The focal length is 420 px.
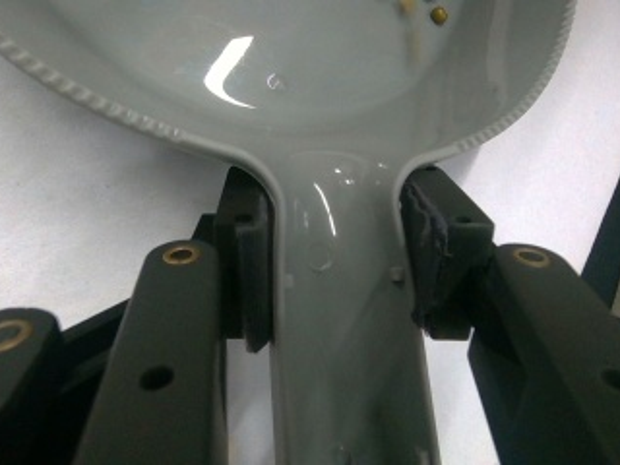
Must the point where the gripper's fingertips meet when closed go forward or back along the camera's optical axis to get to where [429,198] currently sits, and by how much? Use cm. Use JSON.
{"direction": "back", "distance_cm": 3.0}

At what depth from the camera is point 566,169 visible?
0.510 ft

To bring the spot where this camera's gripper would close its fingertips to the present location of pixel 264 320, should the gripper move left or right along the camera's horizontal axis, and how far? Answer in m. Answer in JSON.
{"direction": "left", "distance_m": 0.017}

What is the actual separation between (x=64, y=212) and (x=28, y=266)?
1.5cm

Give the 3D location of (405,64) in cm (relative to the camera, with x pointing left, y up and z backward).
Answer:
(-2.9, 5.1, -12.7)

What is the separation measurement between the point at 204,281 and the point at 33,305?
2.18 inches

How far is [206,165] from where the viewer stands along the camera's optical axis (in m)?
0.107

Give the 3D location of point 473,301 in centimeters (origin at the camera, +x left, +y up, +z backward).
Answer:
(-3.1, -1.3, -8.0)

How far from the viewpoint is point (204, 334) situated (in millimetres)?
57

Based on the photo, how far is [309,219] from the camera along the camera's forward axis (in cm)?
8.8

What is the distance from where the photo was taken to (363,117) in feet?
0.385

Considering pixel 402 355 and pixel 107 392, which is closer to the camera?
pixel 107 392

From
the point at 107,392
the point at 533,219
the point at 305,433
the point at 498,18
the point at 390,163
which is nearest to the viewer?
the point at 107,392

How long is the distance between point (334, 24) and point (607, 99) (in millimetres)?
121

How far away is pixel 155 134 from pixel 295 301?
4.1 cm

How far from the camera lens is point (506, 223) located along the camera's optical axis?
14.3cm

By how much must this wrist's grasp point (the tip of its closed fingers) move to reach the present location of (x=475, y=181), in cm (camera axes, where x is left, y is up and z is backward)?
(-4.7, 1.9, -3.0)

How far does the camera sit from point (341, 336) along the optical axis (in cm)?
8.1

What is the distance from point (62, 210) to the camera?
0.100m

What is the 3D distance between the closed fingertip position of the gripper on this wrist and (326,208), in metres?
0.024

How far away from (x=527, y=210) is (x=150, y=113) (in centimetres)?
12.7

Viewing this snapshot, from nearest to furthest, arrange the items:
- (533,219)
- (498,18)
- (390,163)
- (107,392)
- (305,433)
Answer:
(107,392)
(305,433)
(390,163)
(498,18)
(533,219)

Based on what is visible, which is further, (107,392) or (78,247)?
(78,247)

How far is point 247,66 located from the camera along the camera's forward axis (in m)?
0.110

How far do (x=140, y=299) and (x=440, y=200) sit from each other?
5.6 centimetres

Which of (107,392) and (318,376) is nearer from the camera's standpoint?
(107,392)

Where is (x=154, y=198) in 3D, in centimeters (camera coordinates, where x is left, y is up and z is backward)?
(4.0, 0.9, -10.7)
